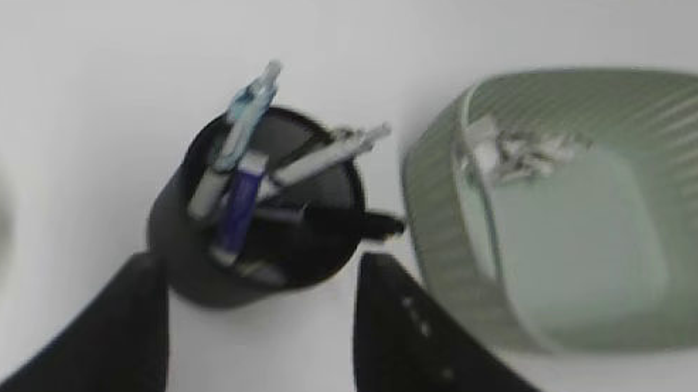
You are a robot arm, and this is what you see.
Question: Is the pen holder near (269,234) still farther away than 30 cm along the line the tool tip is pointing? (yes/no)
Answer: No.

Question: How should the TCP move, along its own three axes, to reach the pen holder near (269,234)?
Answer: Right 0.6 cm, then down 8.9 cm, then forward 17.8 cm.

